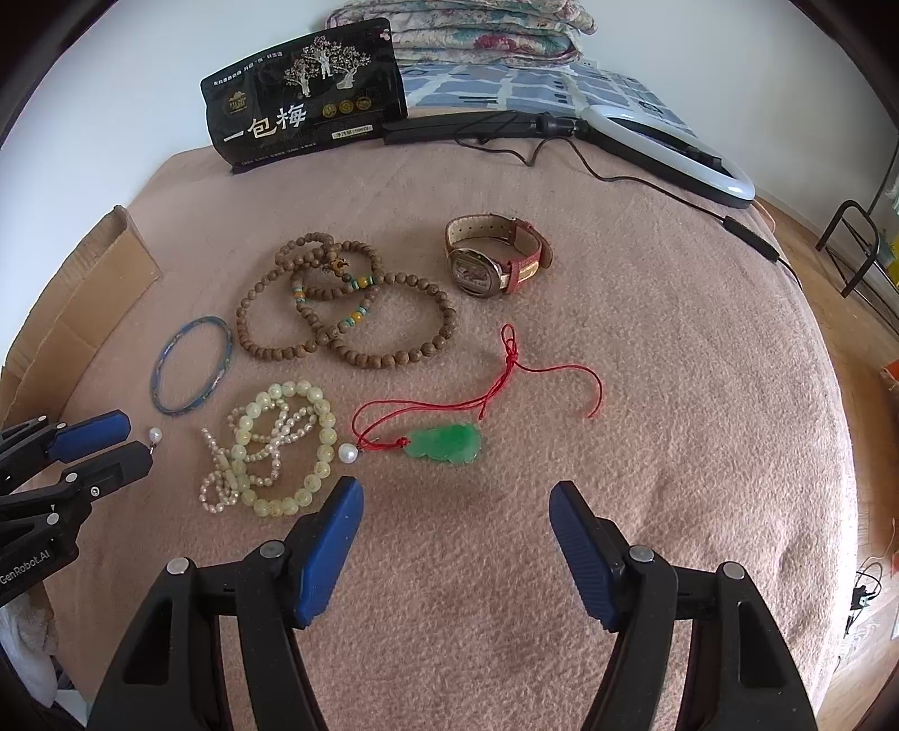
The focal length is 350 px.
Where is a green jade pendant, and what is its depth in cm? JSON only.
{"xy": [457, 442], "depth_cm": 14.2}
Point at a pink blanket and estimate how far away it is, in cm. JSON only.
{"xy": [716, 452], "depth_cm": 13.4}
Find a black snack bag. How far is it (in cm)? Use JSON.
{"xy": [332, 107], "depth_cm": 26.4}
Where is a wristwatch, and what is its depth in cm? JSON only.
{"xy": [478, 275], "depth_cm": 17.5}
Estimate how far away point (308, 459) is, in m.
0.143
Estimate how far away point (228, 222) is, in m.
0.246
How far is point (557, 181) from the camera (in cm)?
24.7
